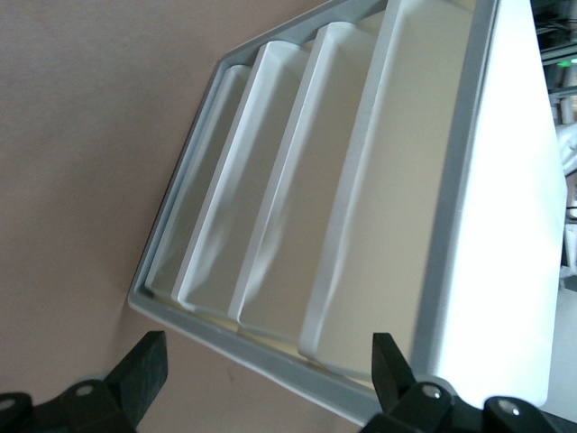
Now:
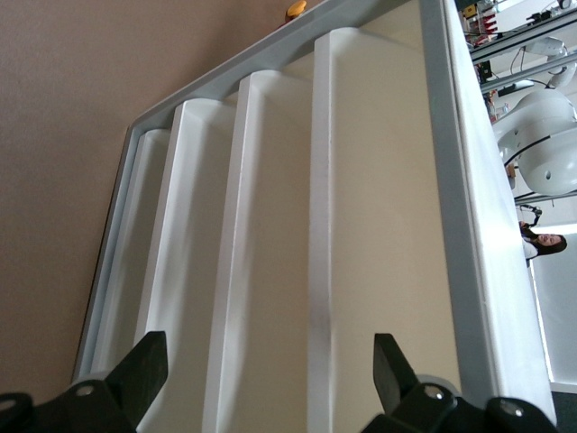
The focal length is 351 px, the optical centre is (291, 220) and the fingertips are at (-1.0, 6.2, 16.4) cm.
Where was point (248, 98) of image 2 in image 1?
[321, 47]
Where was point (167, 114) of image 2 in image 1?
[252, 52]
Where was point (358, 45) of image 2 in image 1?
[427, 6]
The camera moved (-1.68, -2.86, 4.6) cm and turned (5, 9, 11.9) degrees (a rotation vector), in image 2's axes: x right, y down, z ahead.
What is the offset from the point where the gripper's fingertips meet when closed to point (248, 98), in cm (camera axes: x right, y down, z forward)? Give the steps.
Same point in image 1: (321, 47)
Lens distortion: small
Corrected for the turn = (321, 47) rotated by (-5, -9, -11.9) degrees = (234, 86)
Disparity in x = 234 - 248 = -14 px
Pixels from centre = 234 - 291 = -57 px
Depth = (focal length · move right - pixels from centre · move ahead) / disparity = (351 · (-1.68) - (-57) · 4.6) / (-14) = (-589.68 - (-262.2)) / (-14) = -327.48 / (-14) = 23.4 cm
Right of the camera = (x - centre x) · depth / focal length = (248 - 291) · 23.4 / 351 = -2.9 cm
Down from the camera = (y - centre y) · depth / focal length = (98 - 220) · 23.4 / 351 = -8.1 cm
From the fingertips = (right, down, depth) - fingertips = (-2.9, -8.1, 23.4) - (-1.0, 6.2, 16.4) = (-1.9, -14.3, 7.0) cm
Would closing now pinch that exact spot? no
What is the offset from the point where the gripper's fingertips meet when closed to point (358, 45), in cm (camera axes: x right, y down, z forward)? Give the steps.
Same point in image 1: (427, 6)
Lens distortion: small
Corrected for the turn = (427, 6) rotated by (-5, -9, -11.9) degrees = (323, 37)
Disparity in x = 323 - 358 = -35 px
Pixels from centre = 323 - 291 = 32 px
Depth = (focal length · move right - pixels from centre · move ahead) / disparity = (351 · (-1.68) - 32 · 4.6) / (-35) = (-589.68 - 147.2) / (-35) = -736.88 / (-35) = 21.1 cm
Right of the camera = (x - centre x) · depth / focal length = (358 - 291) · 21.1 / 351 = 4.0 cm
Down from the camera = (y - centre y) · depth / focal length = (45 - 220) · 21.1 / 351 = -10.5 cm
From the fingertips = (right, down, depth) - fingertips = (4.0, -10.5, 21.1) - (-1.0, 6.2, 16.4) = (5.0, -16.7, 4.7) cm
Would closing now pinch that exact spot? no
